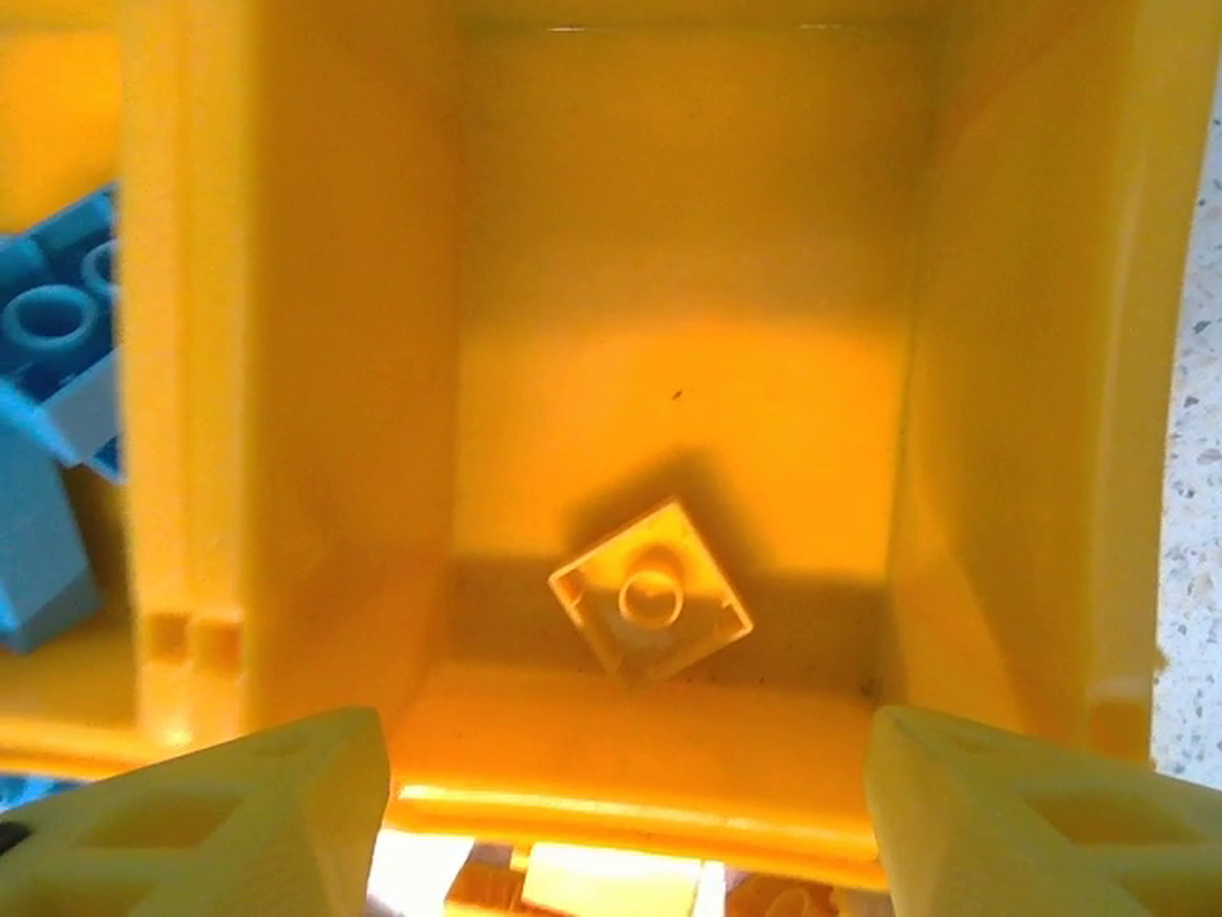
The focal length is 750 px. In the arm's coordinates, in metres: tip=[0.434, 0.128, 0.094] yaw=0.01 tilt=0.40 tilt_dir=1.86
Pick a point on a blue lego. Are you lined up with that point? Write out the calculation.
Blue lego: at (58, 268)
Spot straight below the gripper: (660, 606)
Error right in the image ≈ -0.110 m
Error up in the image ≈ 0.069 m
Image right, in the arm's axes = (cos(yaw), sin(yaw)) = (cos(0.01), sin(0.01)) = (1.000, 0.010)
Image up, in the arm's axes = (-sin(yaw), cos(yaw)) = (-0.010, 1.000)
Move = error right * image right + error up * image up = -0.110 * (1.000, 0.010) + 0.069 * (-0.010, 1.000) = (-0.111, 0.068) m
New position = tip + move = (0.434, 0.128) + (-0.111, 0.068) = (0.323, 0.196) m
Distance to move = sqrt((-0.111)^2 + 0.068^2) = 0.130 m
Lined up (within 0.02 m)? 0.130 >= 0.02, so no
